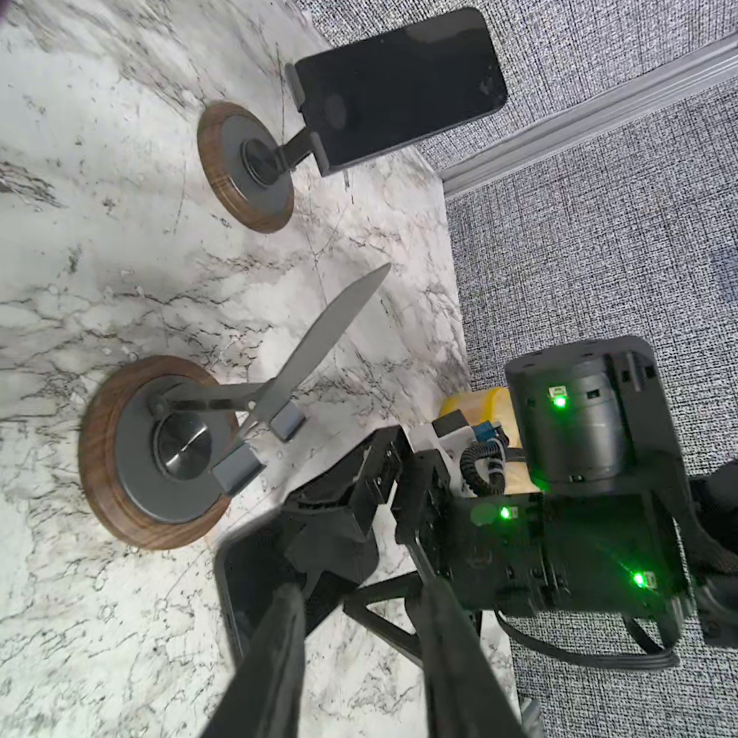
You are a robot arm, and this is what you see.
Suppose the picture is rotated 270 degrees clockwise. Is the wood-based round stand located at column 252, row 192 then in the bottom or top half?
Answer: bottom
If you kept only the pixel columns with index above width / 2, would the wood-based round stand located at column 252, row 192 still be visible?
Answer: no
